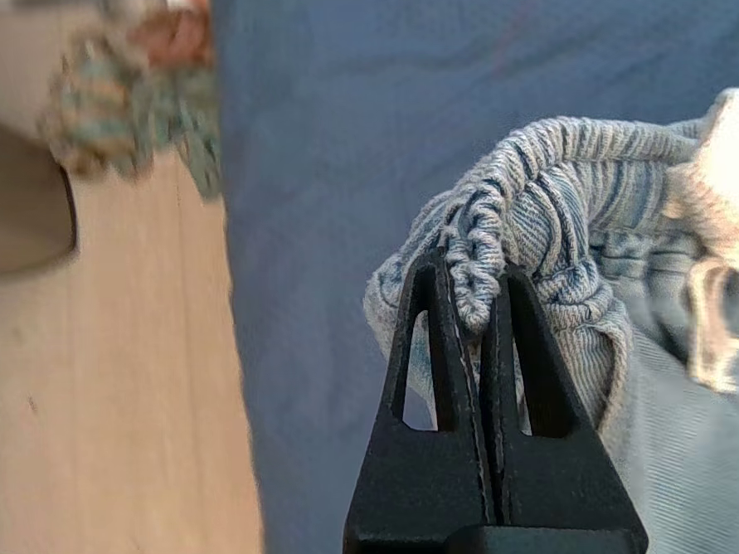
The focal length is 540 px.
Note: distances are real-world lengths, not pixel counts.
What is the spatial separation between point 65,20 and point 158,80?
24.9cm

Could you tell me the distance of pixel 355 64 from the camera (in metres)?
0.309

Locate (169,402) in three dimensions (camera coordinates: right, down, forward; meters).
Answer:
(-0.304, 0.194, 0.849)

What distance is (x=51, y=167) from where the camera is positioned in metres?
0.889

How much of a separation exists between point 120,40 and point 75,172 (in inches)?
9.12

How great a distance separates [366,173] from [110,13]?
889mm

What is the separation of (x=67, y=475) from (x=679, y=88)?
94.6 centimetres

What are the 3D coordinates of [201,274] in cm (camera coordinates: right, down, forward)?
(-26.1, -0.4, 87.0)

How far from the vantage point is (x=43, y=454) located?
34.03 inches

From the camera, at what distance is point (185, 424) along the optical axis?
842 mm

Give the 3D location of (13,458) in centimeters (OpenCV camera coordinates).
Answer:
(-54.6, 28.0, 86.9)

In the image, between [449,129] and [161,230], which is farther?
[161,230]

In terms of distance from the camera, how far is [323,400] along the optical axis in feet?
0.938

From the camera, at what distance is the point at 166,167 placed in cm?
90.5

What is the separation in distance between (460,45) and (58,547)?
0.933 meters

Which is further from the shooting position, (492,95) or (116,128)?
(116,128)

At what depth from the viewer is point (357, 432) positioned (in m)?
0.277

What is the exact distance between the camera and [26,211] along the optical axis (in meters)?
0.810

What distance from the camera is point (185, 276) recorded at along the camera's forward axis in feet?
2.863

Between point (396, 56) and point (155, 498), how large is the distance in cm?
77.6
